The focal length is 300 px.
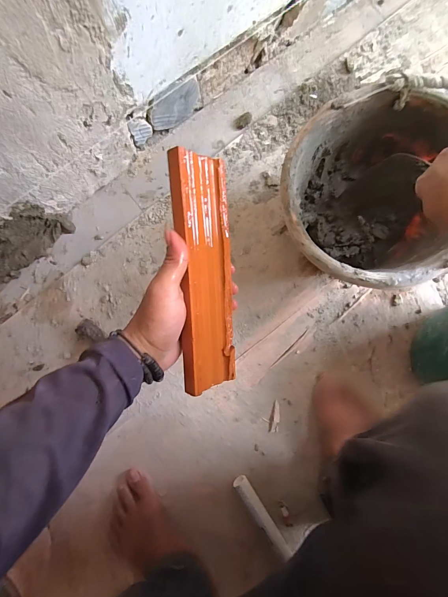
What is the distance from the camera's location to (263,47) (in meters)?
0.546

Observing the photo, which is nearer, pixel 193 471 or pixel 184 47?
pixel 184 47

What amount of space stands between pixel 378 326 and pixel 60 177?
556 millimetres

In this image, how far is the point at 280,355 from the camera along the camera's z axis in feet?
1.642

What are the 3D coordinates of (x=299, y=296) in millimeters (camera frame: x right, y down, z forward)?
(129, -4, 515)

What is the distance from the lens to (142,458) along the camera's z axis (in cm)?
48.5

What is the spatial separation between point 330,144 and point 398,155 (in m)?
0.087

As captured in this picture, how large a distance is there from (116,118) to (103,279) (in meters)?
0.241

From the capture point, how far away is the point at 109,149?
0.465 meters

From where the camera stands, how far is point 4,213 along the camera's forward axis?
0.423 m

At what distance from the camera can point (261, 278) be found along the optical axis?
0.515m

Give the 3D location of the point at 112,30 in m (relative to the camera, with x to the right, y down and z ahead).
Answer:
(-0.120, -0.290, 0.325)

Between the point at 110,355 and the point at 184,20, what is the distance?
0.417 m

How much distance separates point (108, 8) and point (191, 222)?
242 mm

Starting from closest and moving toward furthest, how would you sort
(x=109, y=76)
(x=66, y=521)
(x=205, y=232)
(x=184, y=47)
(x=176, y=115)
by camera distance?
(x=205, y=232) < (x=109, y=76) < (x=184, y=47) < (x=66, y=521) < (x=176, y=115)

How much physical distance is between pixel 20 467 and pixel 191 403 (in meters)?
0.324

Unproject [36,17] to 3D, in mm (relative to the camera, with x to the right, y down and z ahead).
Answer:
(-166, -249, 267)

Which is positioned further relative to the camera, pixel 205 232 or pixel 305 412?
pixel 305 412

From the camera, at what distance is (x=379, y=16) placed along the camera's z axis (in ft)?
1.888

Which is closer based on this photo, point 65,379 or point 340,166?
point 65,379

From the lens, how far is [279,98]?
556 millimetres

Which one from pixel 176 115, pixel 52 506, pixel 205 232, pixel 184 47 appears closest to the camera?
pixel 52 506

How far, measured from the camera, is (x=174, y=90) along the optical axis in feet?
1.553
